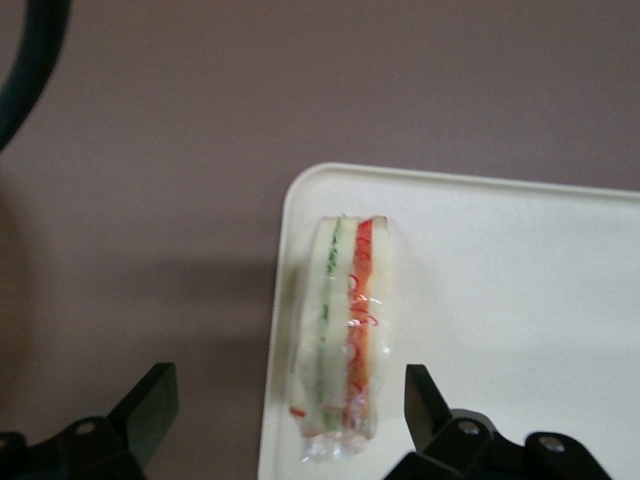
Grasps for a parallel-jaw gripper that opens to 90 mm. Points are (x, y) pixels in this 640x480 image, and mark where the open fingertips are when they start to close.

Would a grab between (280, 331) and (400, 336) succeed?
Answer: Yes

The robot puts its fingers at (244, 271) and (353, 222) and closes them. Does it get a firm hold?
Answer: No

